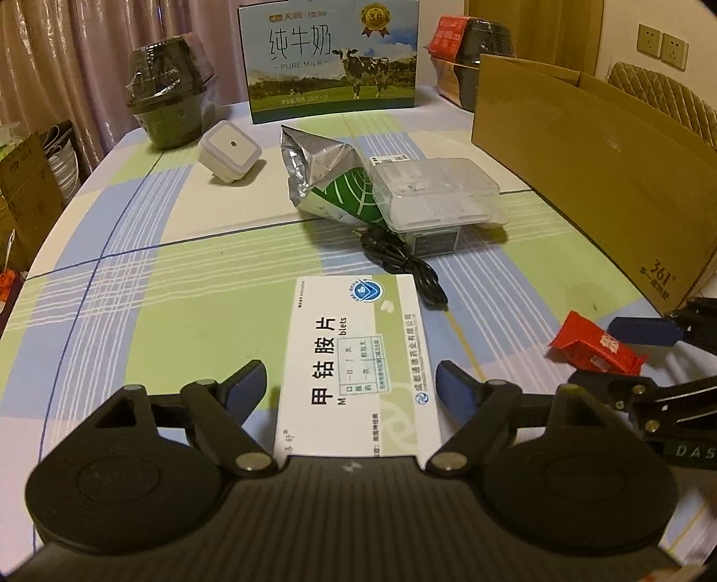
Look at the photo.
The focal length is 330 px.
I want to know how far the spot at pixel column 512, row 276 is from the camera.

233 mm

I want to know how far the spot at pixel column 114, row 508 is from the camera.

37 mm

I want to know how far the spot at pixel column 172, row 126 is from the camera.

398 mm

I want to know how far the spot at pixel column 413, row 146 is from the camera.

394 mm

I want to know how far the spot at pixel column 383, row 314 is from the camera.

158 mm

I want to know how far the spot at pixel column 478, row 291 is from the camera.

223 mm

